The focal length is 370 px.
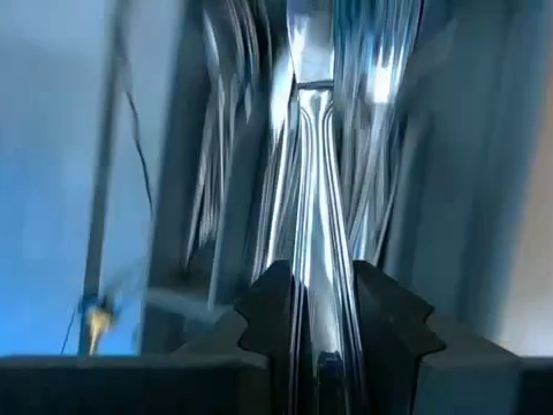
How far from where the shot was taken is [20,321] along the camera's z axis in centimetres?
41.8

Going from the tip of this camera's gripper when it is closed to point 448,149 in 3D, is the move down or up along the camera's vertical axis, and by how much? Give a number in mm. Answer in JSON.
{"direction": "up", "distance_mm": 58}

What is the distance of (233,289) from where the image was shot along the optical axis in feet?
0.893

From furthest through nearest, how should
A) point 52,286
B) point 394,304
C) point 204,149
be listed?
point 52,286 > point 204,149 > point 394,304

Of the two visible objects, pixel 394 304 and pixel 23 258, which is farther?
pixel 23 258

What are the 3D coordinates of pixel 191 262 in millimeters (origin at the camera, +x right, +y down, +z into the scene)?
(-66, 43, 297)

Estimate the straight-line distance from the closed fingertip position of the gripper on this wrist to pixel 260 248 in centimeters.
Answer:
16.7

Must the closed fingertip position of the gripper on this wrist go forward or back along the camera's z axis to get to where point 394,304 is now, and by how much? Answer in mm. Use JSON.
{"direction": "back", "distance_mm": 34}

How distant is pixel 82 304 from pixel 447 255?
0.343m

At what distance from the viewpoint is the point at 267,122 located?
0.914 feet

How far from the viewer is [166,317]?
0.283 metres

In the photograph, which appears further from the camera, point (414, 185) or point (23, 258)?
point (23, 258)

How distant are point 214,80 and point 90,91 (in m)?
0.157

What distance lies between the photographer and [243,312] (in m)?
0.073

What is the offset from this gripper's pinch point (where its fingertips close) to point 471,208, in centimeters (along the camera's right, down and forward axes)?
(11.3, -1.9, 12.9)

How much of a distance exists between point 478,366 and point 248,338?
3.5 cm

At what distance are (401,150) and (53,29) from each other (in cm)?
37.2

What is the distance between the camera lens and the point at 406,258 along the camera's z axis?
25.0 centimetres

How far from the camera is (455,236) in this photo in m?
0.241

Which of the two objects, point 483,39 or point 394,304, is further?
point 483,39

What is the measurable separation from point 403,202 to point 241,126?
0.127 m

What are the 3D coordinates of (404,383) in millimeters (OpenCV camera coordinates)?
(22, 30, 61)

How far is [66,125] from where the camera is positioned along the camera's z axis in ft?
1.261

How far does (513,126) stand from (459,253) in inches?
3.41

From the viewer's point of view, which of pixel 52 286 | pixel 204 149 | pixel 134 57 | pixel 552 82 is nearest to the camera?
pixel 552 82

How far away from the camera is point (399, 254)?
250 millimetres

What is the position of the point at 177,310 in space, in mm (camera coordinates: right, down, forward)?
(-72, 76, 277)
